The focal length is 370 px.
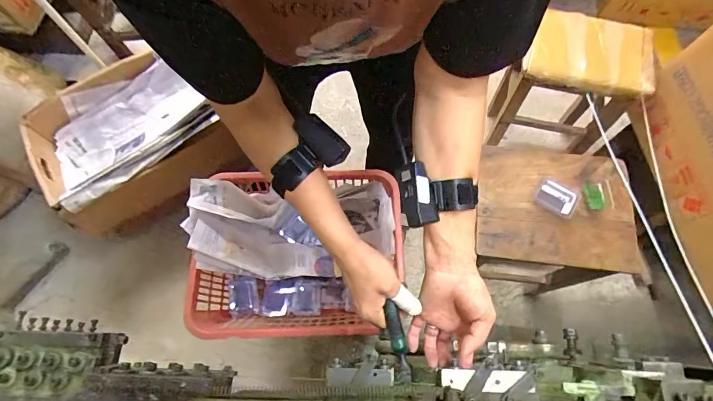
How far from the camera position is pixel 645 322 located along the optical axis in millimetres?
1129

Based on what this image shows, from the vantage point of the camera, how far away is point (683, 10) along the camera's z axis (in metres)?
1.494

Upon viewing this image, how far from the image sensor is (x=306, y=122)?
0.440 metres

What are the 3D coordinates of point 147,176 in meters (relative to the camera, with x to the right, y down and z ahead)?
(-0.610, -0.070, 1.076)

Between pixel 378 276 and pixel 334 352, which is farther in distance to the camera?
pixel 334 352

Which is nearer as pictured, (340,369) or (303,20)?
(340,369)

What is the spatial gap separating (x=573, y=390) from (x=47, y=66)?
214.5 centimetres

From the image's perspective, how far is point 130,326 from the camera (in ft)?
3.671

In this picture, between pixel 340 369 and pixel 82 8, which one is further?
pixel 82 8

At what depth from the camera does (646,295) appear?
1157mm

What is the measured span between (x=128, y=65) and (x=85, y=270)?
80.1cm

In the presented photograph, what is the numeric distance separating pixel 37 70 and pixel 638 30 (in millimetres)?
2143

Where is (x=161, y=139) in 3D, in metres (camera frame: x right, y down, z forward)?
(-0.534, -0.167, 1.011)

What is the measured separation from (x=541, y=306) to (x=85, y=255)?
1.657m

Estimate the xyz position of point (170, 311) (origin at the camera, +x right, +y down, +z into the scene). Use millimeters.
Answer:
(-620, 368, 1229)

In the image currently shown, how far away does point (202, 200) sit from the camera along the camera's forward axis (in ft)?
2.898

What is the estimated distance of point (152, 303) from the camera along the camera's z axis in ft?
3.967

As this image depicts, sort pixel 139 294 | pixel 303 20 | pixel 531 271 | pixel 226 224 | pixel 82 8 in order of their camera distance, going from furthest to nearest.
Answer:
pixel 82 8 → pixel 139 294 → pixel 531 271 → pixel 226 224 → pixel 303 20

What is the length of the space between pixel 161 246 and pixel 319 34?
1.074 metres

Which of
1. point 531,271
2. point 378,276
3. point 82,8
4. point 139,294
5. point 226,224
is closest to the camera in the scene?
point 378,276

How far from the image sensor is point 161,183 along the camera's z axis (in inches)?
44.83

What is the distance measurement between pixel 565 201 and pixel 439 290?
0.506 m

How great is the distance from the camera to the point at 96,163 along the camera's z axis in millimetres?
1268
